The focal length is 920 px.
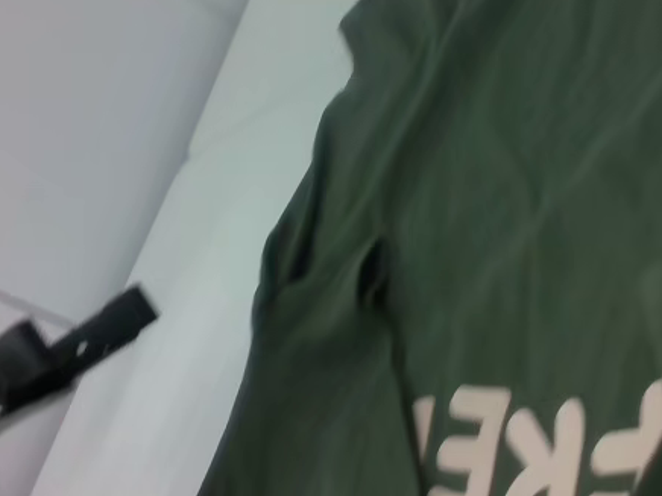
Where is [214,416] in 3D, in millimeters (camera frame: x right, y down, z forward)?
(-72, 105, 581)

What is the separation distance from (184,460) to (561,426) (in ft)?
1.101

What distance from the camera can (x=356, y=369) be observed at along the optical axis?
43.6 cm

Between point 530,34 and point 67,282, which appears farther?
point 67,282

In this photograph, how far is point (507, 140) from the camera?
424 mm

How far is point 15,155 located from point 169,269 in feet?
0.726

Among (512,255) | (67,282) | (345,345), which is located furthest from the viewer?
(67,282)

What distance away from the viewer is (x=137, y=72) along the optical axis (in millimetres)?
998

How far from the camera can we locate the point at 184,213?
873 millimetres

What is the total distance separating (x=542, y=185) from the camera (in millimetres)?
383

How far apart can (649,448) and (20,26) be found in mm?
829

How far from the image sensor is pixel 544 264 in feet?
1.175

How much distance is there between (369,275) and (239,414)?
0.111 meters

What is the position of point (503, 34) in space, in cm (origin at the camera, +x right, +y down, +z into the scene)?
(9.0, -11.2, 47.5)

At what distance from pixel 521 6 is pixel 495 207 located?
129 mm

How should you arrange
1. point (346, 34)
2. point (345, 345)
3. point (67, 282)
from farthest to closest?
point (67, 282)
point (346, 34)
point (345, 345)

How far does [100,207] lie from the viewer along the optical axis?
95.9 centimetres

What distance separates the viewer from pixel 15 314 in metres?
0.906

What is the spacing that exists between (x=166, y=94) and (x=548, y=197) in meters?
0.705

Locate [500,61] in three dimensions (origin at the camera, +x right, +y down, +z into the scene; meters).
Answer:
(0.087, -0.096, 0.465)

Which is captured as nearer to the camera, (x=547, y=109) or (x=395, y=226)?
(x=547, y=109)

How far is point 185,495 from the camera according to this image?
22.15 inches

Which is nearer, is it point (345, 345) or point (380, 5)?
point (345, 345)
